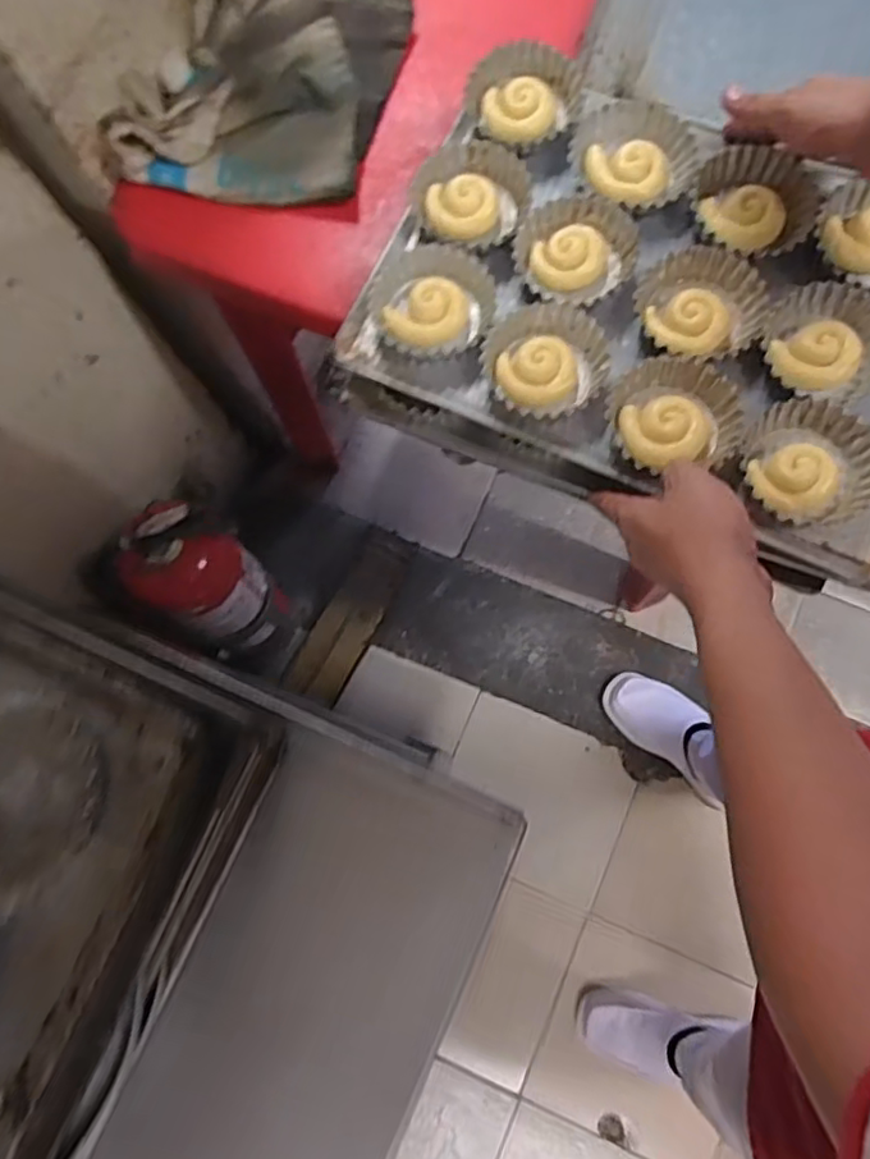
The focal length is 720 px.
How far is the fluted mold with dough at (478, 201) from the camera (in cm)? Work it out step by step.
Endpoints: (410, 194), (530, 194)
Actual size ≈ 10.0 cm
Apparent size = 530 − 410 = 120 px
Distance = focal length × actual size / apparent size = 720 × 10.0 / 120 = 60.0 cm
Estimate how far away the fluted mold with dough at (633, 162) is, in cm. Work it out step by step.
Endpoints: (569, 155), (698, 155)
Actual size ≈ 10.7 cm
Apparent size = 698 − 569 = 129 px
Distance = focal length × actual size / apparent size = 720 × 10.7 / 129 = 59.7 cm
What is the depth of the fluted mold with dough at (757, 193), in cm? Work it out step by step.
Endpoints: (692, 201), (822, 201)
Actual size ≈ 10.5 cm
Apparent size = 822 − 692 = 130 px
Distance = focal length × actual size / apparent size = 720 × 10.5 / 130 = 58.2 cm
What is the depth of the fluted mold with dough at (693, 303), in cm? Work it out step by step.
Endpoints: (633, 302), (769, 302)
Actual size ≈ 10.7 cm
Apparent size = 769 − 633 = 136 px
Distance = focal length × actual size / apparent size = 720 × 10.7 / 136 = 56.6 cm
